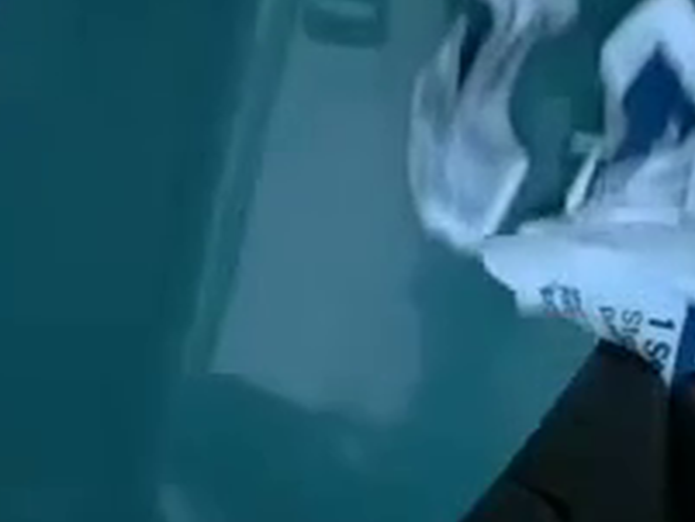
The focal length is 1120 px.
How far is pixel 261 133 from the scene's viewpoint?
19.5cm

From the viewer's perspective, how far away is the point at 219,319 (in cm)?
21.2

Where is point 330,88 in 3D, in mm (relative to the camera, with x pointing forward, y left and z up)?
(190, 2, 29)

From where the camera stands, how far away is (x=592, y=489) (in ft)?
0.237

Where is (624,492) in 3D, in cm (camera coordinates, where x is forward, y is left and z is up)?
(7.1, -1.8, -1.5)

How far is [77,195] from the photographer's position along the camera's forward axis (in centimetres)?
15.8

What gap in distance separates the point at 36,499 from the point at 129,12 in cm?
7.7

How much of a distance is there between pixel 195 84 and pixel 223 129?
0.011m

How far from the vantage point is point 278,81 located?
0.626 feet

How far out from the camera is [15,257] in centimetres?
14.5

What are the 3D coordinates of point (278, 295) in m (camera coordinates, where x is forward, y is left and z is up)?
(0.208, 0.011, -0.006)

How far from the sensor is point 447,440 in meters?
0.217

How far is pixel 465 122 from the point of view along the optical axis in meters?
0.184

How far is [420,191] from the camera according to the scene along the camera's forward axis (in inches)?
7.59
